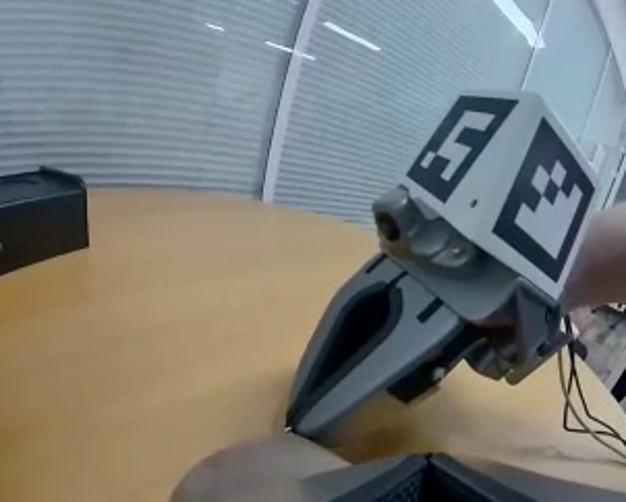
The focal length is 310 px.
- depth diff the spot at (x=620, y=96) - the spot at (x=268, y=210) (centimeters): 119.7
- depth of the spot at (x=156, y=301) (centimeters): 29.8
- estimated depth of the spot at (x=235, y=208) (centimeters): 69.0
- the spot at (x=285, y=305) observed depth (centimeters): 32.5
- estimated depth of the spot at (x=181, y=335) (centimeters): 25.6
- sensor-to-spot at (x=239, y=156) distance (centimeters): 89.4
